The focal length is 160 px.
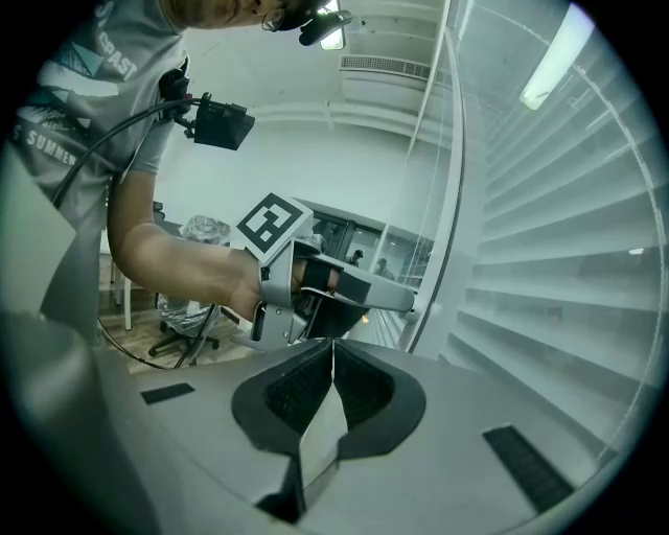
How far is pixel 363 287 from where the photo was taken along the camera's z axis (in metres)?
0.134

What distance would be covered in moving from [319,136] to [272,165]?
2.662 feet

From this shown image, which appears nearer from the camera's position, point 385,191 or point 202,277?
point 202,277

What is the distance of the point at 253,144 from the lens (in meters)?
2.140

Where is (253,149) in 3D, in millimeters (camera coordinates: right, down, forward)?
(-1334, -1882, 2130)

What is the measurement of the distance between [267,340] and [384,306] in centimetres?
11.4

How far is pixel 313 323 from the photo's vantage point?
14.9 centimetres

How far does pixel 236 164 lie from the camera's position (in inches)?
85.34

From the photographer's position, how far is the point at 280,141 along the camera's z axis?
204.3 cm

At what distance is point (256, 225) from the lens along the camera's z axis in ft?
0.434

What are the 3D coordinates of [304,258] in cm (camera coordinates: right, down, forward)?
(-2.6, -0.4, 13.8)

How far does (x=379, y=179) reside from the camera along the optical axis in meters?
1.740

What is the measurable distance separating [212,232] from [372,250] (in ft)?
5.581

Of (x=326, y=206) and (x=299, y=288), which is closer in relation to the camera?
(x=299, y=288)

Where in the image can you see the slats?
(564,261)

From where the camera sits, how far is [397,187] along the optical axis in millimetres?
1687

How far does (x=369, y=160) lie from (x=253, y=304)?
2.178 meters

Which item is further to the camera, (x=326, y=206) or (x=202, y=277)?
(x=326, y=206)
